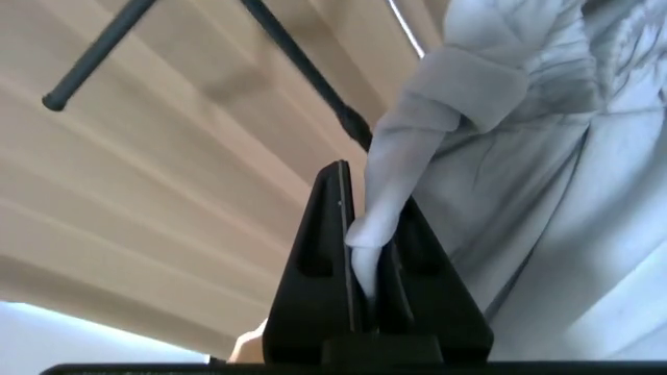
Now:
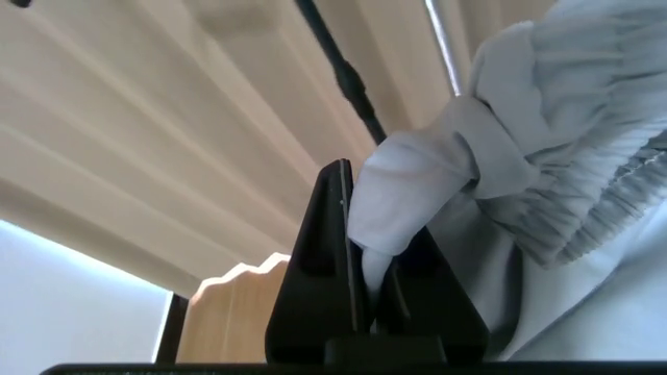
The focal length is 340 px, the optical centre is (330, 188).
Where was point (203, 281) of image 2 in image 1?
[238, 338]
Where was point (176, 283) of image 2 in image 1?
[212, 346]
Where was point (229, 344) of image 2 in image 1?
out of view
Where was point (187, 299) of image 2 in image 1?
[224, 360]
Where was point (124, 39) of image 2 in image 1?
[138, 120]
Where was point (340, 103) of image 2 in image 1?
[347, 145]
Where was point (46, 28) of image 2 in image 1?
[70, 125]
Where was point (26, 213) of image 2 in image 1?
[62, 298]
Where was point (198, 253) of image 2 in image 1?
[229, 311]
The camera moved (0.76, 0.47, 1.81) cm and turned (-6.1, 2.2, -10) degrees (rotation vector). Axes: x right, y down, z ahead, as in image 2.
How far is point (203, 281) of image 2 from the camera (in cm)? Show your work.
In image 1: (238, 338)
Lens distortion: small
With the camera's turn undone = (238, 338) rotated by (6.1, -2.2, 10) degrees = (207, 280)
Parallax in x = 207 - 203 = 4 px, too small to triangulate
Estimated depth: about 158.0 cm
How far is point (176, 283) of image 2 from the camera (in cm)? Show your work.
In image 1: (212, 346)
Lens distortion: small
With the camera's turn undone = (212, 346) rotated by (6.1, -2.2, 10) degrees = (180, 283)
Parallax in x = 180 - 176 = 4 px, too small to triangulate
Estimated depth: about 148.9 cm
